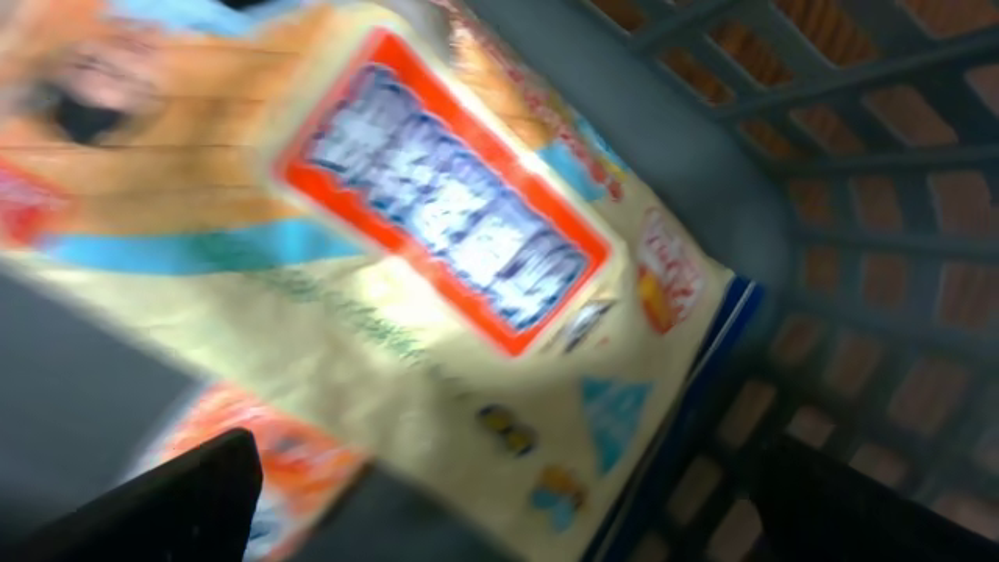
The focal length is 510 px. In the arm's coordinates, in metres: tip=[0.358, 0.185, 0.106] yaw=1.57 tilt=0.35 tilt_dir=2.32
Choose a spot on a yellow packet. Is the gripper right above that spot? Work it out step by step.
Yellow packet: at (392, 281)
Where the gripper would land: (447, 350)
Error right in the picture ≈ -0.016 m
Error up in the picture ≈ 0.022 m
Picture right, in the arm's axes = (cos(yaw), sin(yaw)) = (cos(1.57), sin(1.57)) = (0.001, 1.000)
Picture up, in the arm's axes = (-sin(yaw), cos(yaw)) = (-1.000, 0.001)
Move = error right × picture right + error up × picture up = -0.016 × (0.001, 1.000) + 0.022 × (-1.000, 0.001) = (-0.022, -0.016) m
New position = tip + move = (0.358, 0.185) + (-0.022, -0.016) = (0.336, 0.169) m
Length of the move = √((-0.022)² + (-0.016)²) = 0.027 m
Lined up (within 0.02 m)? 0.027 ≥ 0.02, so no
